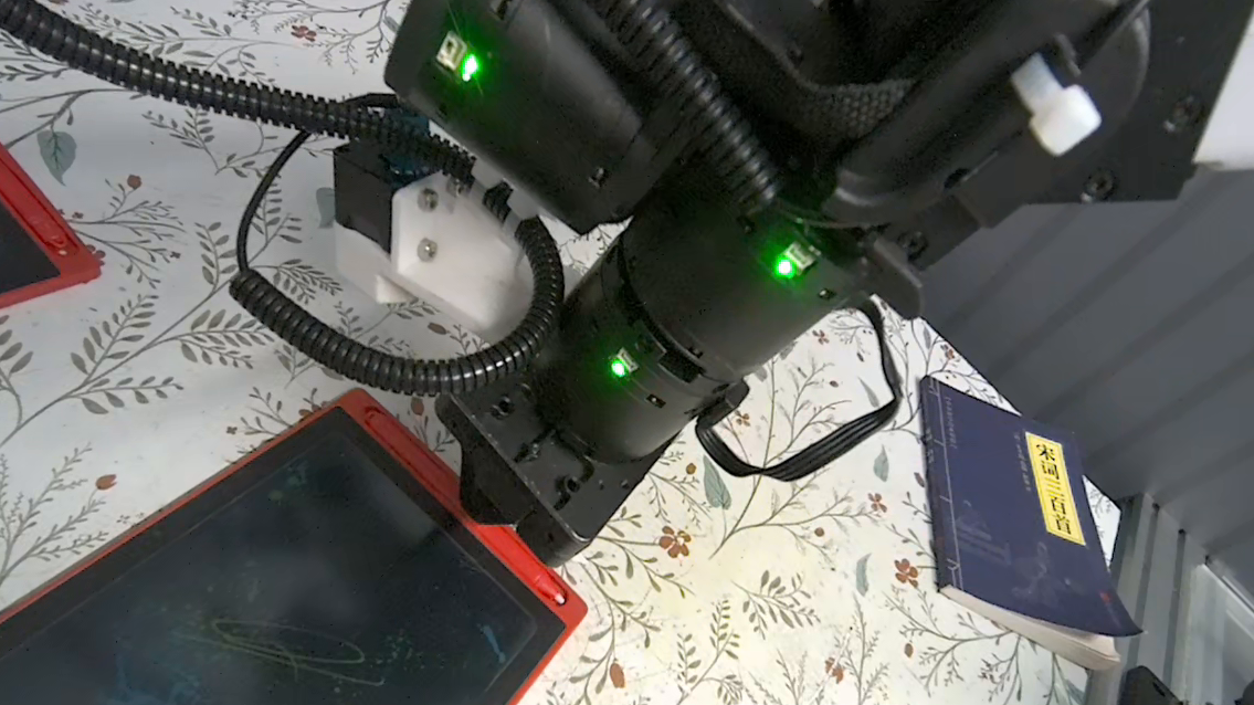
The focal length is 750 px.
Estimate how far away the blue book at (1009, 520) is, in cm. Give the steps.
Real size ≈ 18.8 cm
Opposite edges: (967, 395), (1052, 649)
Apparent size = √((1052 − 967)² + (649 − 395)²) = 268 px
Depth = focal length × real size ÷ apparent size = 750 × 18.8 ÷ 268 = 52.6 cm
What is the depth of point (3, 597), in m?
0.243
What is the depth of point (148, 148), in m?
0.363
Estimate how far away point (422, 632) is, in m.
0.297
